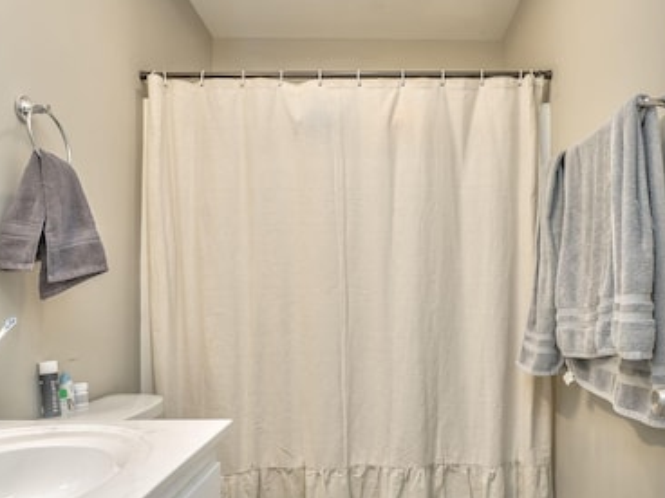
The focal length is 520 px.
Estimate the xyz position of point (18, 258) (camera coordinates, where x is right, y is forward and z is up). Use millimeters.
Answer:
(-717, 1299, -29)

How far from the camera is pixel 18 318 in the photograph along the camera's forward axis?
1.38m

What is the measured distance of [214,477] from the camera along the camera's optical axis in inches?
39.6

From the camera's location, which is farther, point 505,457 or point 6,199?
point 505,457

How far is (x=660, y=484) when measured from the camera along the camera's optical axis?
3.54 ft

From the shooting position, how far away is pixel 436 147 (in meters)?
1.91

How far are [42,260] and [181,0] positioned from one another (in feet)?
5.10

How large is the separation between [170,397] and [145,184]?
0.78 meters

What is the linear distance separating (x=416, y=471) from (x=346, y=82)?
1450 millimetres

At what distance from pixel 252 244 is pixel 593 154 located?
47.2 inches

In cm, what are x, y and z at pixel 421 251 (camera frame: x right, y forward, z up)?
(33, 187, -1)

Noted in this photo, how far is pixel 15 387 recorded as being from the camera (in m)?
1.36

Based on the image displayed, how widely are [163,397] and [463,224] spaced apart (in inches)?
48.2

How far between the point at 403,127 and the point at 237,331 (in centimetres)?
97

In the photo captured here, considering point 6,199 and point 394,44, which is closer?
point 6,199

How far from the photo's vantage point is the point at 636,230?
1.06m

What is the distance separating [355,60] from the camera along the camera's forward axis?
278 cm

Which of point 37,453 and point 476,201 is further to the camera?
point 476,201

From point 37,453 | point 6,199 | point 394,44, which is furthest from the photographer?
point 394,44

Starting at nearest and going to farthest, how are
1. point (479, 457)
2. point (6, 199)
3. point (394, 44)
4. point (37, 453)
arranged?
point (37, 453) < point (6, 199) < point (479, 457) < point (394, 44)

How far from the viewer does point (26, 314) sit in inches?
55.5

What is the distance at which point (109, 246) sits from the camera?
1.83 metres

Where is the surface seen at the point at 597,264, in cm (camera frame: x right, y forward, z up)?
(69, 127, -4)
